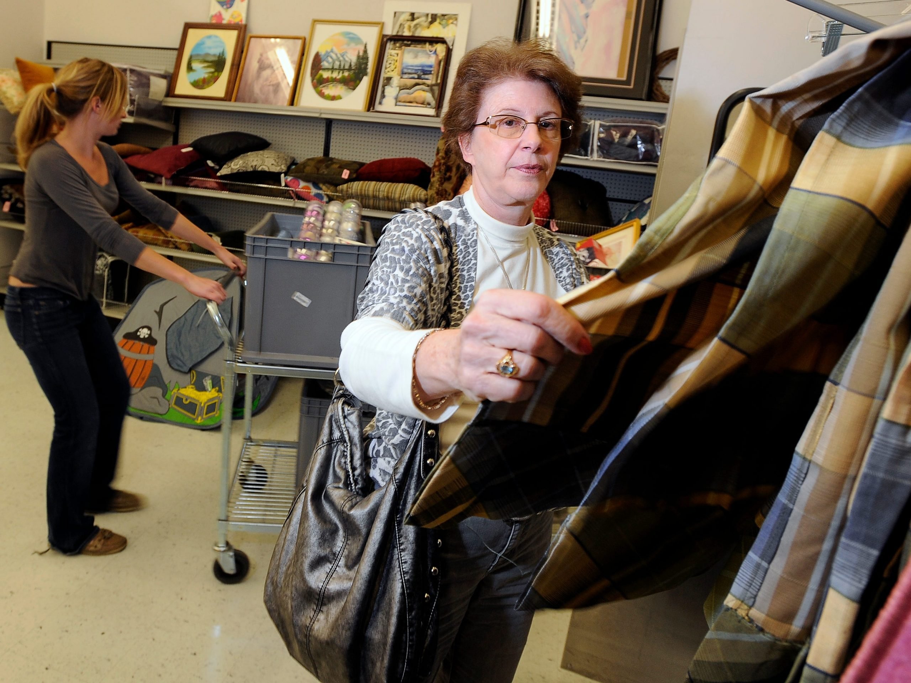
The patterned pillow at <384, 194> is at a depth of 2.778 m.
The distance from the camera to the eyeglasses at <519, 125> is 1.233 m.
The range from the camera to the black throw pillow at <228, 146> is 3.099 m.
